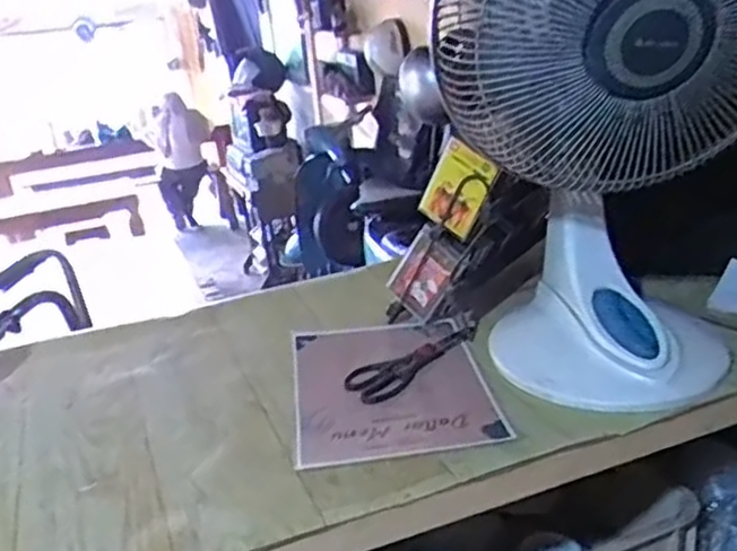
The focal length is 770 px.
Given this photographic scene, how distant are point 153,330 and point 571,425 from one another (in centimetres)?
59.2

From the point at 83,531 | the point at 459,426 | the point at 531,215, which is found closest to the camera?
the point at 83,531

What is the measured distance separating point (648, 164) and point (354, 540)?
0.47m

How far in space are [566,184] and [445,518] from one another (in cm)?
36.1

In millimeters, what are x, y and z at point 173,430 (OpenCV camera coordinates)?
(-207, 165, 821)

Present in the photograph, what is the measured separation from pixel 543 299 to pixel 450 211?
0.16 meters

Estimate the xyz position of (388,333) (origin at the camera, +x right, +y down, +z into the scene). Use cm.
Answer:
(2.5, 7.5, 99.4)

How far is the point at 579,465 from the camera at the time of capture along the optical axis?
0.75 m

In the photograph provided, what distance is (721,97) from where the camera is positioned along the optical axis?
2.360 ft

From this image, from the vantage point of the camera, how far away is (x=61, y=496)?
0.73m

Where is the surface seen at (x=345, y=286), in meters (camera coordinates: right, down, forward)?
(-0.035, 0.016, 1.152)

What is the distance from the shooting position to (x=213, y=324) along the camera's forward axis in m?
1.09

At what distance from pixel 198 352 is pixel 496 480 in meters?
0.45

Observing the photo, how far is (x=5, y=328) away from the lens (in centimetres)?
113.2

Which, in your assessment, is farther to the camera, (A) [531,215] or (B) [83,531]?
(A) [531,215]

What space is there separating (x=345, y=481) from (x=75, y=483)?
0.882 ft

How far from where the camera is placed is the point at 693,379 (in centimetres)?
81.3

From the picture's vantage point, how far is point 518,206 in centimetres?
100.2

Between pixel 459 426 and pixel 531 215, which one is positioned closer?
pixel 459 426

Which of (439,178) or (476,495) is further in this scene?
(439,178)

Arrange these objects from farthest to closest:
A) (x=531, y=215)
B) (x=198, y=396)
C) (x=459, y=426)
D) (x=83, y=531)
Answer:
(x=531, y=215) > (x=198, y=396) > (x=459, y=426) > (x=83, y=531)

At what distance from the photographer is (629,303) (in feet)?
2.86

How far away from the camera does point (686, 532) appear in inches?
36.56
